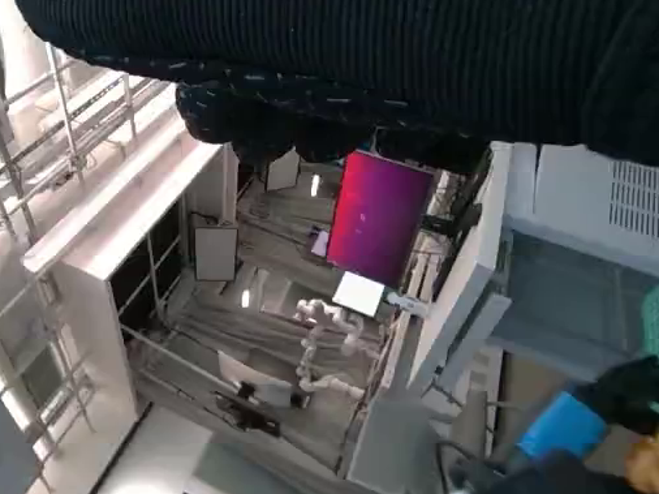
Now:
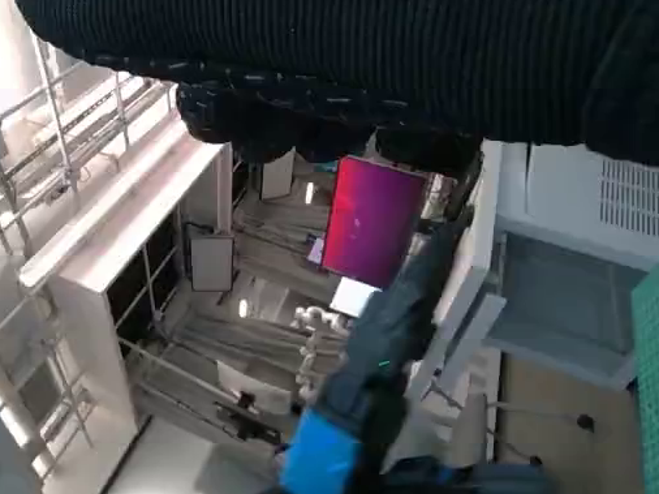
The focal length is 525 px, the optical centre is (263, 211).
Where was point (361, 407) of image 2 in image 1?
moved
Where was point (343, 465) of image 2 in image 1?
moved
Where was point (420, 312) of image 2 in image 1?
moved
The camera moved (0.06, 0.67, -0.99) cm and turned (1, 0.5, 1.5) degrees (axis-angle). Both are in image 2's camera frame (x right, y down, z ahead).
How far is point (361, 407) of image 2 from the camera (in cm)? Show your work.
Match in image 1: it moved, so can't triangulate
Estimated depth ≈ 25.0 cm
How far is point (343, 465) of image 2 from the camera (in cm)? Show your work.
Match in image 1: it moved, so can't triangulate
Estimated depth ≈ 23.9 cm
